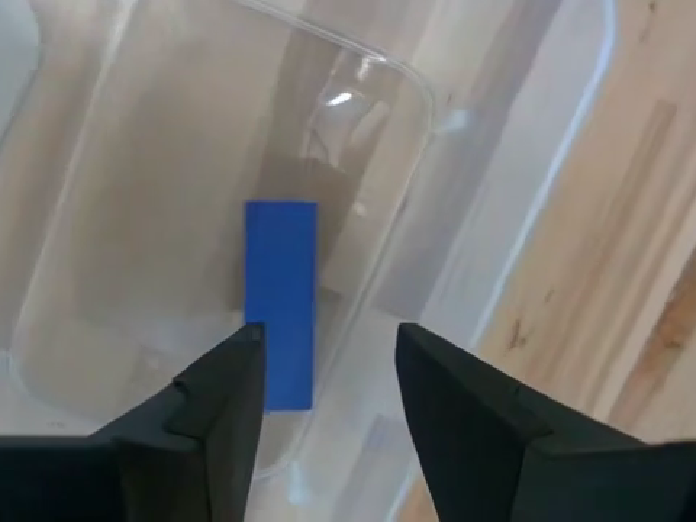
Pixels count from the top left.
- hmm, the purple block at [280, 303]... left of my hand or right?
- left
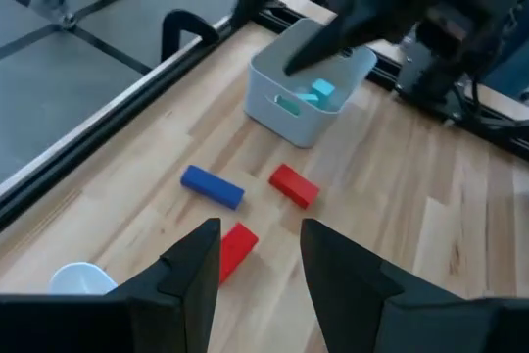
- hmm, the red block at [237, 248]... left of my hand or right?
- left
